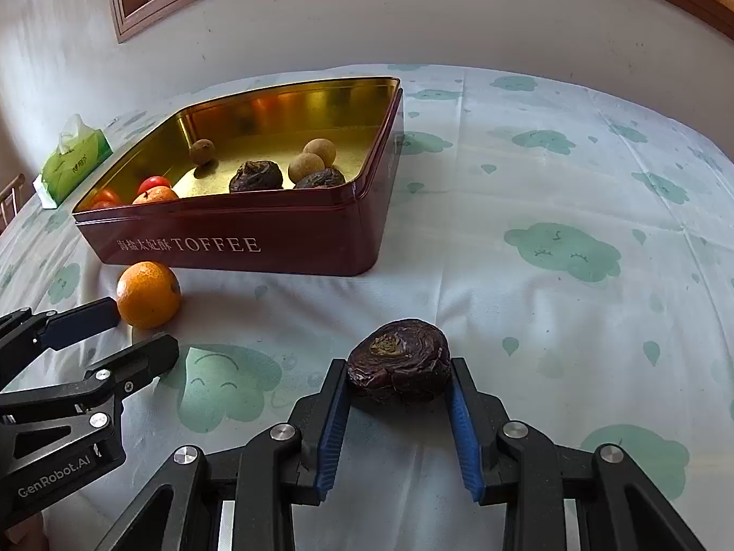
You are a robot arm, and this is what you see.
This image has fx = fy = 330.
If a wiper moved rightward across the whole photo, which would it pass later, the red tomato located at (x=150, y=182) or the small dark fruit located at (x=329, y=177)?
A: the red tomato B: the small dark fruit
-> B
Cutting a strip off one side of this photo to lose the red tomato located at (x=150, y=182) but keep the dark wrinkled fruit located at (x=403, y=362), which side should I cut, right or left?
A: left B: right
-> A
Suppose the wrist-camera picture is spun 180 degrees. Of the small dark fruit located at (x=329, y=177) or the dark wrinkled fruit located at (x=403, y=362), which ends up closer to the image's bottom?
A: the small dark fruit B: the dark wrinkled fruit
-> A
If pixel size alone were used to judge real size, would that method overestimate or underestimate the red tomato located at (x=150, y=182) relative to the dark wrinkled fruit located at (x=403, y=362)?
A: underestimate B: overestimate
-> A
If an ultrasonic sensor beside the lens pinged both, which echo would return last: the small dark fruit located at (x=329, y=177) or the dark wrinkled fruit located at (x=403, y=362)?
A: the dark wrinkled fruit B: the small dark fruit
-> B
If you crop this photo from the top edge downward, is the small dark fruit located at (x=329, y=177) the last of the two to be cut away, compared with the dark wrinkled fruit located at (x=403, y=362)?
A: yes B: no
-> B
